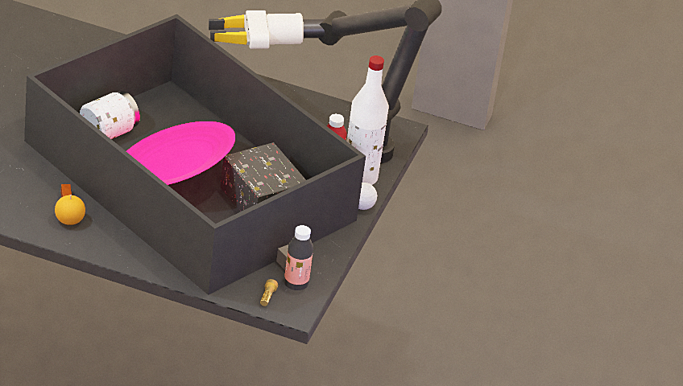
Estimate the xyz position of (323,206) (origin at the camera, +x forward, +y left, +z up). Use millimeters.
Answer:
(4913, 36, -27)

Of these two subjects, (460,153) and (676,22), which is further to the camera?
(676,22)

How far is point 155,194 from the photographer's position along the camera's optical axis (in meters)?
4.806

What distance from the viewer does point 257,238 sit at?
4811 millimetres

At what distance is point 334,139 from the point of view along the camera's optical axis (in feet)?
16.288

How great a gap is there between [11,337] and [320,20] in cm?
111.4

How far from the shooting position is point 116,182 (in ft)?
16.081

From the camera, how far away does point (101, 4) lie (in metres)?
6.835

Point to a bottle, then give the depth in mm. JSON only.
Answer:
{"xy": [299, 260], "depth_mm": 4788}

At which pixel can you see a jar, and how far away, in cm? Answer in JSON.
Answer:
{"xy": [113, 113], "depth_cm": 509.0}

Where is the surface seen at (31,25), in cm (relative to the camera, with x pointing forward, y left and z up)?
(544.4, 69.1, 37.5)

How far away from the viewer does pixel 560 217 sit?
630.8 centimetres

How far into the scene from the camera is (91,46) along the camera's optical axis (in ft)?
17.738

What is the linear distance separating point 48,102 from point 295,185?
0.532 metres

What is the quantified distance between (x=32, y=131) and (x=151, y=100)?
0.310 meters

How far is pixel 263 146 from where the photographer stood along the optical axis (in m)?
5.046

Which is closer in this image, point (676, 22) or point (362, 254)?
point (362, 254)

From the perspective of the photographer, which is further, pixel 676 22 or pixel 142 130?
pixel 676 22

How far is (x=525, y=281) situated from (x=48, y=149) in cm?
152.1
